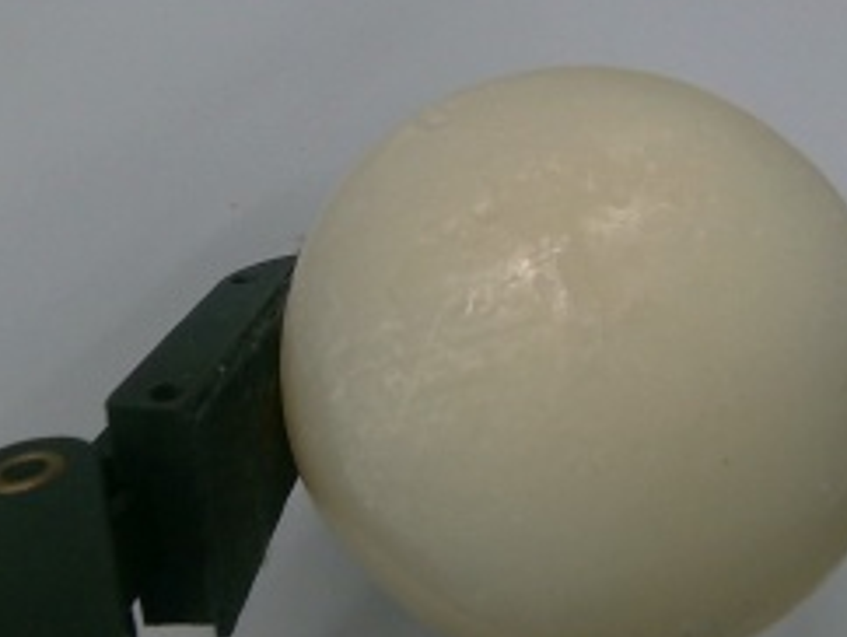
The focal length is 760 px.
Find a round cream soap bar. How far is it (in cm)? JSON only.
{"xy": [596, 344], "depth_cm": 6.7}
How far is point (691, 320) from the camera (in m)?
0.068
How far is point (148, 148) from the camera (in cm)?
15.9
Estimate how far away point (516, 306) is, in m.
0.068
